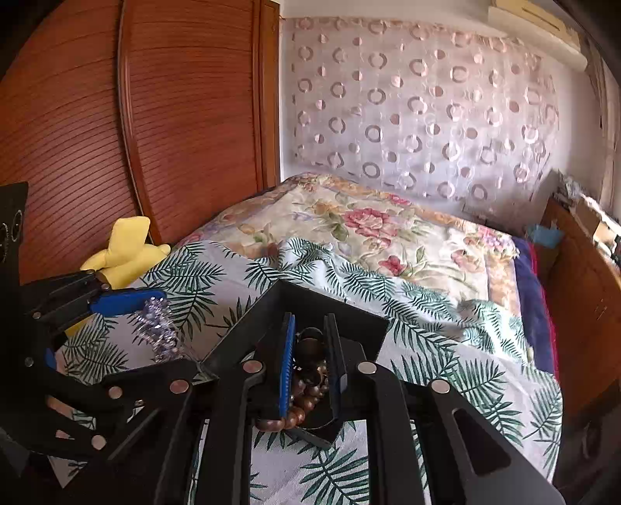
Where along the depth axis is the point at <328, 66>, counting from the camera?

Roughly 146.4 centimeters from the viewpoint.

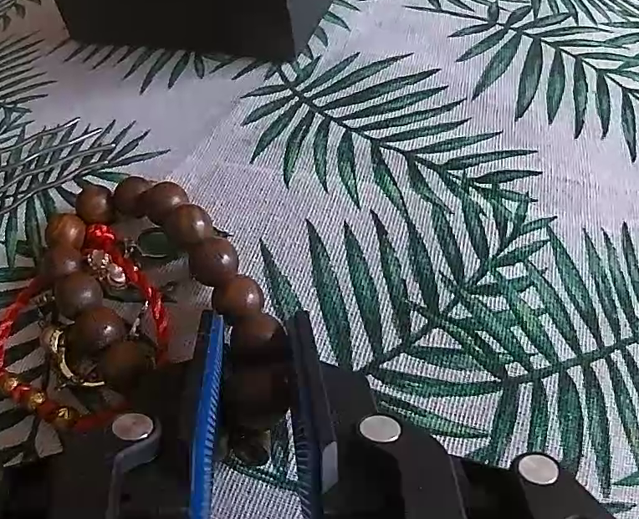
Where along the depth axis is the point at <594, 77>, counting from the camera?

Roughly 18.2 centimeters from the viewpoint.

